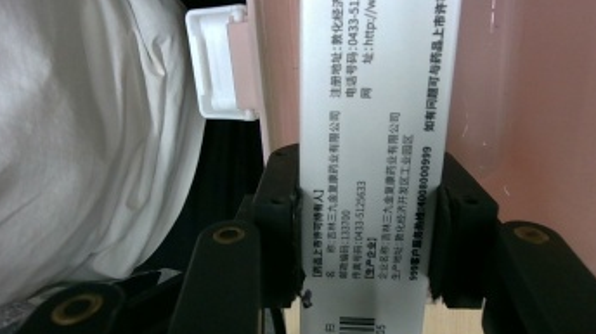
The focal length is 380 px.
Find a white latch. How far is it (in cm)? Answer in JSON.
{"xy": [236, 96], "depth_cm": 14.3}
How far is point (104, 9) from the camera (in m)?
0.272
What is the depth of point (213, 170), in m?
0.371
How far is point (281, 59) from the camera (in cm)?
14.9
